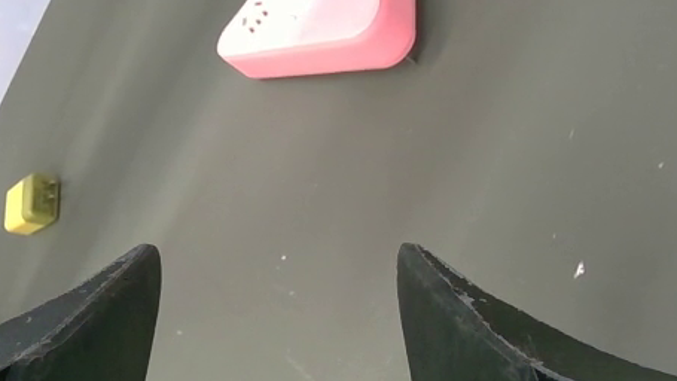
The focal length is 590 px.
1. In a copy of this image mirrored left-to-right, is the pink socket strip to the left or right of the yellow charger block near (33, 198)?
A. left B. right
A
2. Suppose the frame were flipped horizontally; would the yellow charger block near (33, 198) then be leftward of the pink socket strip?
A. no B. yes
A
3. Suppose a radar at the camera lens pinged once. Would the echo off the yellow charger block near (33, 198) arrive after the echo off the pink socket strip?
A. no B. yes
B
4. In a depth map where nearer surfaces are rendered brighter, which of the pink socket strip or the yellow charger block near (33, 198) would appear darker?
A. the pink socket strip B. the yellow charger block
B
